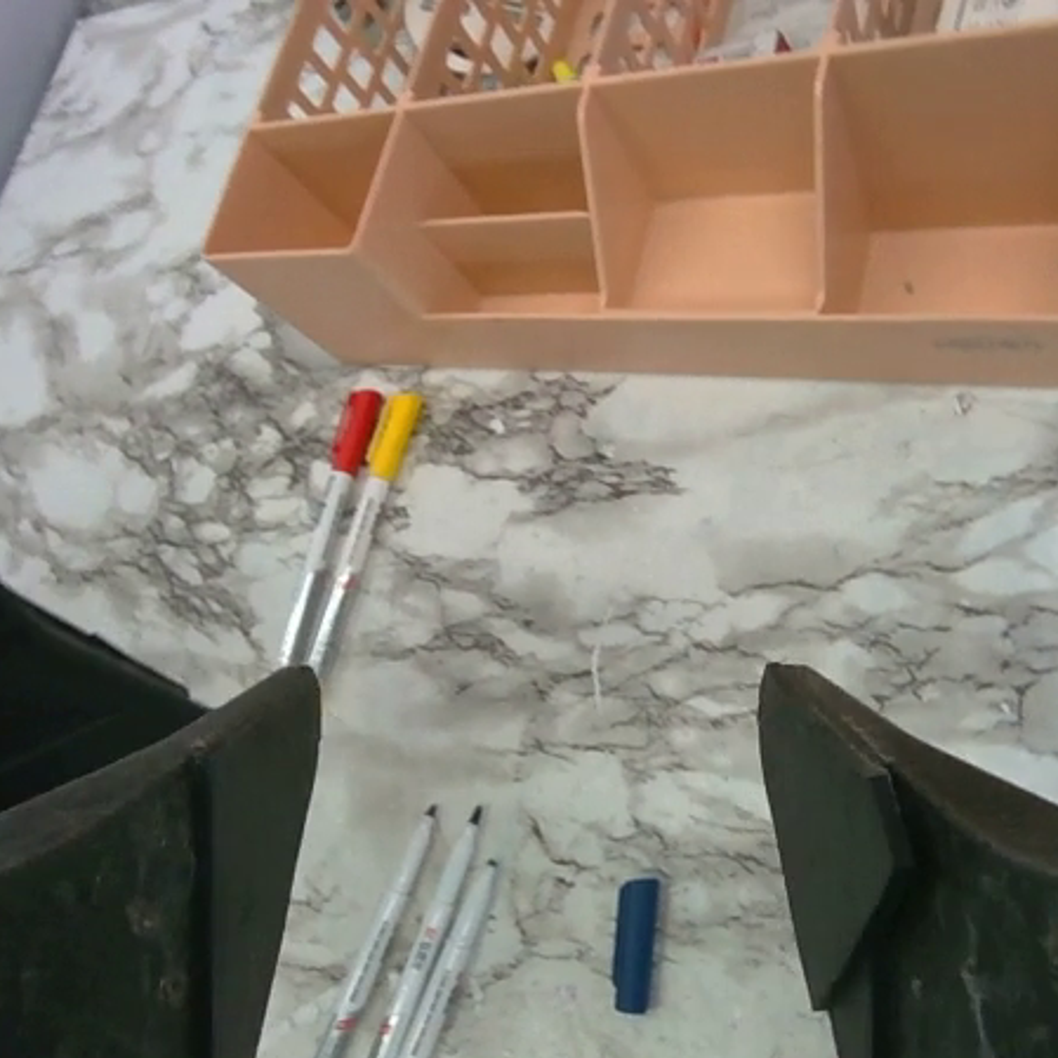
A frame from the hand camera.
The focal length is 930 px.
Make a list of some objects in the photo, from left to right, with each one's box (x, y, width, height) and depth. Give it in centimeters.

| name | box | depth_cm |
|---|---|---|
| red capped marker | [280, 389, 104, 278] | 41.5 |
| yellow capped marker | [309, 394, 113, 285] | 40.6 |
| dark blue marker cap | [613, 877, 49, 136] | 29.8 |

